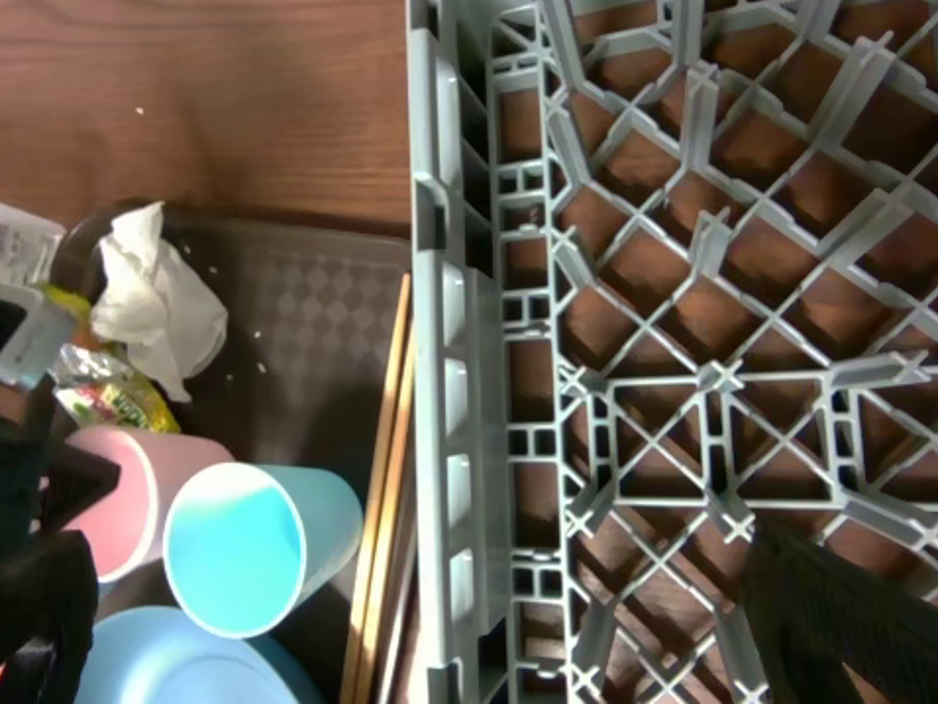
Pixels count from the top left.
[INFO] remaining TCP advance to the pink cup: 18.9 cm.
[INFO] fingertip advance needed to reach the grey rack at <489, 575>: 14.7 cm.
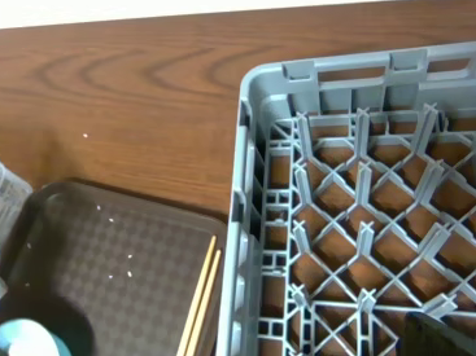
[INFO] remaining TCP advance to the grey rack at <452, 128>: 33.8 cm.
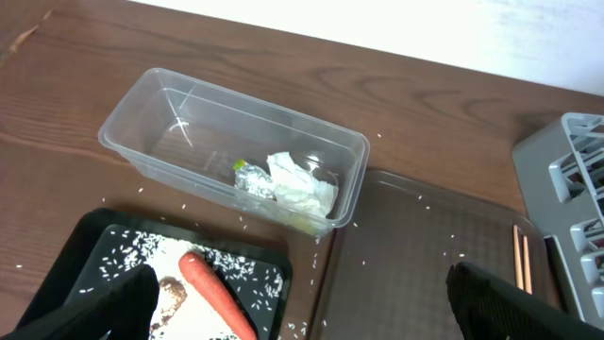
[INFO] remaining TCP advance to the black tray at <74, 275>: 20.6 cm.
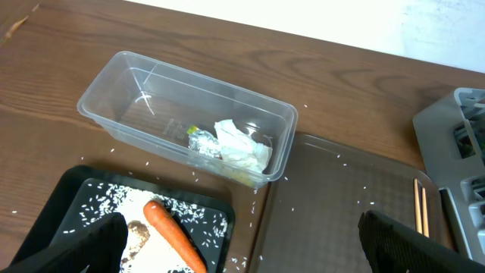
[INFO] remaining TCP advance to the black tray at <59, 217>: 20.8 cm.
